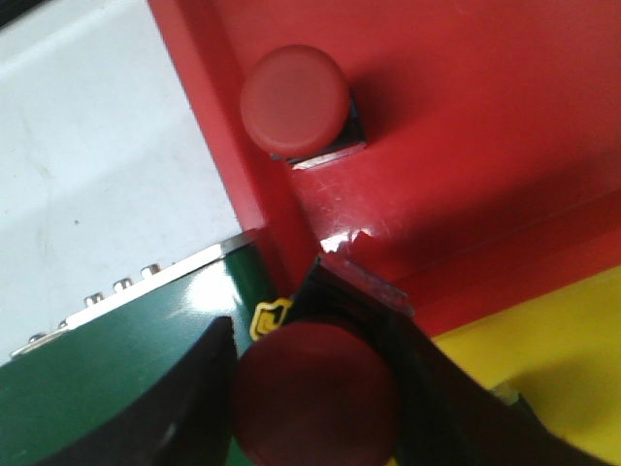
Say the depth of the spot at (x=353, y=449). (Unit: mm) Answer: 91 millimetres.
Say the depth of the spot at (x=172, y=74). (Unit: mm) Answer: 254 millimetres.
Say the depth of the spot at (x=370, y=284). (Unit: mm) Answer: 127 millimetres.
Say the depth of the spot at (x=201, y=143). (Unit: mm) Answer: 252 millimetres.
